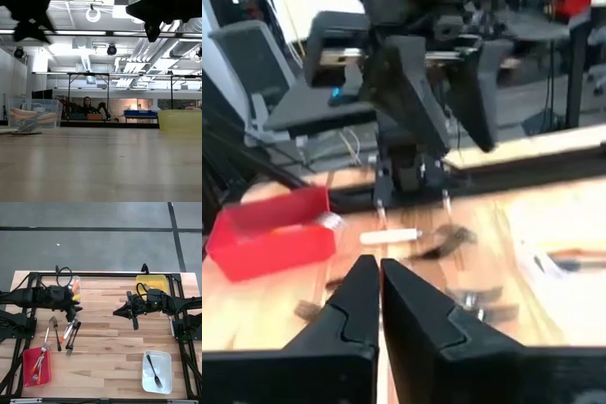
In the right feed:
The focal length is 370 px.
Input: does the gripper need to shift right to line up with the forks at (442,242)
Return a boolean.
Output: True
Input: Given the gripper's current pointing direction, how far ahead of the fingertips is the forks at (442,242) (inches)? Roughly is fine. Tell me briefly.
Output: The forks at (442,242) are 15 in ahead.
